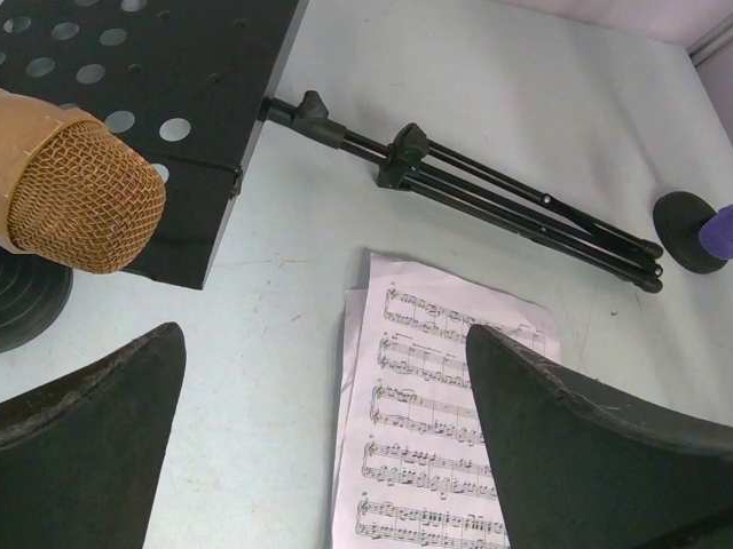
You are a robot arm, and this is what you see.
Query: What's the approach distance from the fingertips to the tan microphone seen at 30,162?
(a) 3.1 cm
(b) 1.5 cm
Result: a
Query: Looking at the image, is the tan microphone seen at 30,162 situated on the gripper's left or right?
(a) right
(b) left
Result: b
